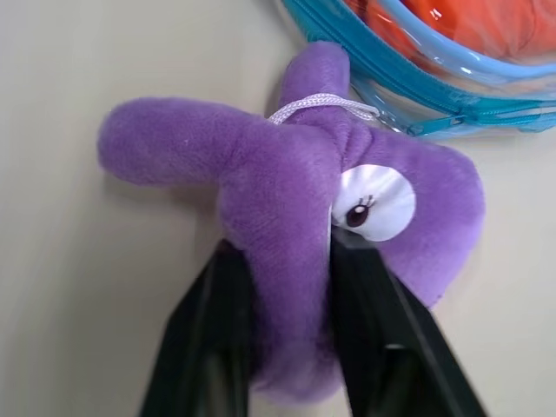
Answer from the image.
If I'm looking through this camera, how far away is the purple plush @ x=287, y=209 in meters?

0.074

With the spot at x=244, y=204 as zero, what's the depth of the spot at x=510, y=126 in meters?

0.046

Please report the distance between the lens and the spot at x=294, y=161. Measure in meters.

0.077

How far is the spot at x=294, y=40 beyond the spot at x=254, y=196 as seen from the camera in meters?

0.080

